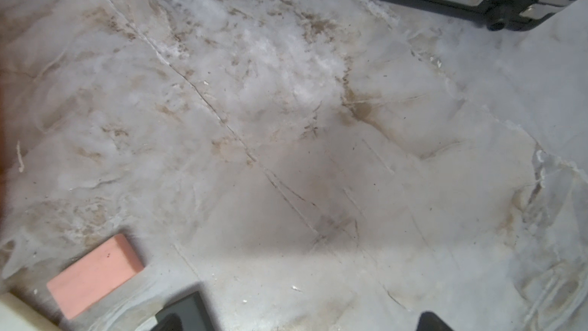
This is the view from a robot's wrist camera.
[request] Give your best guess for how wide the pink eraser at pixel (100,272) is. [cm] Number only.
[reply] 2.4
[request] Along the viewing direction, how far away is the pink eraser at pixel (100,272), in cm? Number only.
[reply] 14.8
